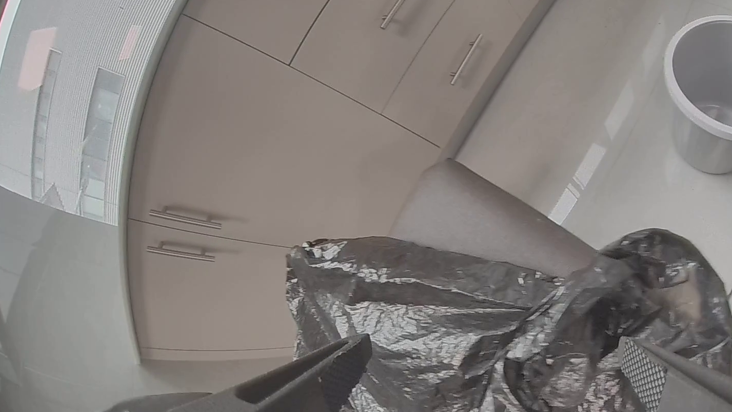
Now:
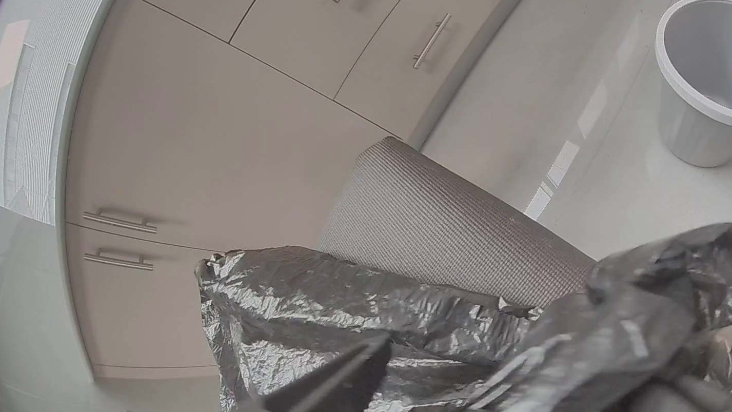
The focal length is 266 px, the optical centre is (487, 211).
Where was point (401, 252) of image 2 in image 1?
[464, 241]
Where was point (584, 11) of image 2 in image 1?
[605, 25]
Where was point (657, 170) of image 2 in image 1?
[672, 176]
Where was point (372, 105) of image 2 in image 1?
[415, 118]
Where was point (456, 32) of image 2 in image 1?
[488, 49]
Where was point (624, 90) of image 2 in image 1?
[643, 101]
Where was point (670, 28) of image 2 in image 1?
[678, 52]
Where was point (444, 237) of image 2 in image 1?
[495, 231]
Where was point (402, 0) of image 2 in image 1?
[440, 24]
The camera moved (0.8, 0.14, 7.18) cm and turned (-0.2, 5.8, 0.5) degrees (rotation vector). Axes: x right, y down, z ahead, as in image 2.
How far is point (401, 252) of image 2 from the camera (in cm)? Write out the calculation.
In image 1: (464, 241)
Lens distortion: small
Corrected for the turn = (464, 241) rotated by (0.2, -5.8, -0.5) degrees = (437, 241)
Shift in x = 437 - 401 = 36 px
Pixels from centre = 437 - 487 = -50 px
Depth = (focal length * move right - pixels from centre * move ahead) / shift = (266 * 0.8 - (-50) * 7.18) / 36 = (212.8 - (-359)) / 36 = 571.8 / 36 = 15.9 cm
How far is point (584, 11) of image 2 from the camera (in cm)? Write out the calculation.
In image 1: (605, 25)
Lens distortion: too large to triangulate
Depth ≈ 62.2 cm
